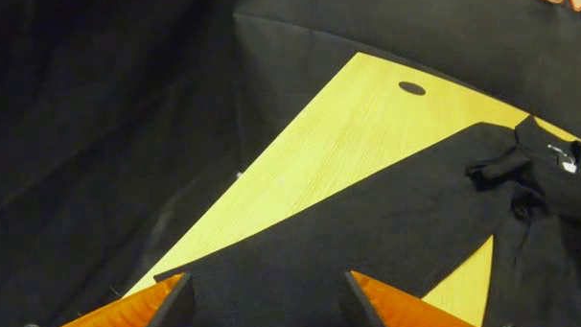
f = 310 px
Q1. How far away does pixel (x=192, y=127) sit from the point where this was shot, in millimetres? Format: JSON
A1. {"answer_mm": 832}

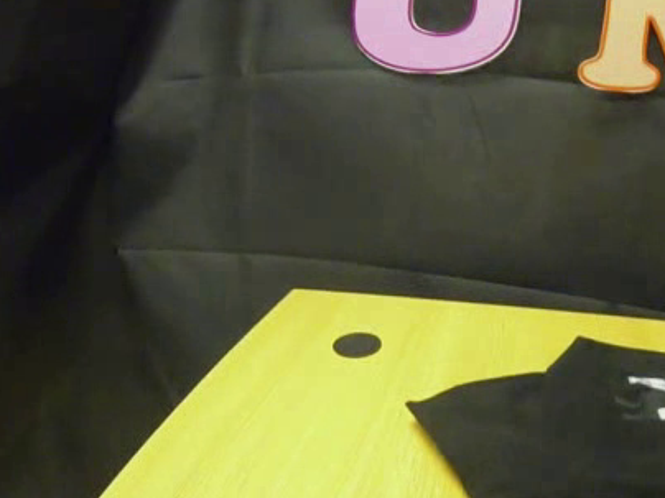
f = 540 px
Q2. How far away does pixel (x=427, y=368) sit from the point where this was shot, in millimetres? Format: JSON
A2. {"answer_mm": 492}

